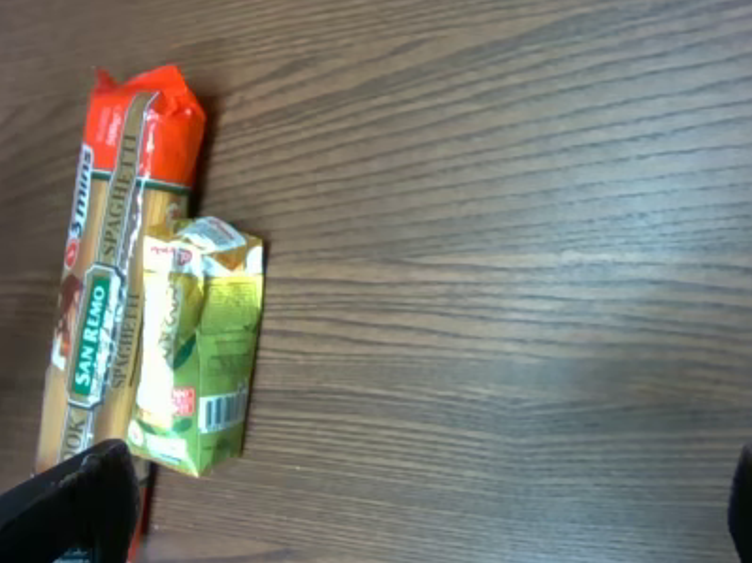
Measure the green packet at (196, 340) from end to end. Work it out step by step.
Real span ≈ 13.6 cm
Edge pixels: (186, 473), (207, 219)
Span in the image = √((207 − 186)² + (473 − 219)²) = 255 px
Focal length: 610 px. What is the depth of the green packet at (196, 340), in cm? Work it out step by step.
Distance = focal length × real span ÷ span in the image = 610 × 13.6 ÷ 255 = 32.5 cm
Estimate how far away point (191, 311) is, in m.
0.330
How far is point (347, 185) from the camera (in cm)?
34.4
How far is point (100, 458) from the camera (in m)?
0.086
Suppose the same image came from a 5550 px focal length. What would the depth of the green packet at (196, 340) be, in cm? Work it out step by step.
Distance = focal length × real span ÷ span in the image = 5550 × 13.6 ÷ 255 = 296.0 cm
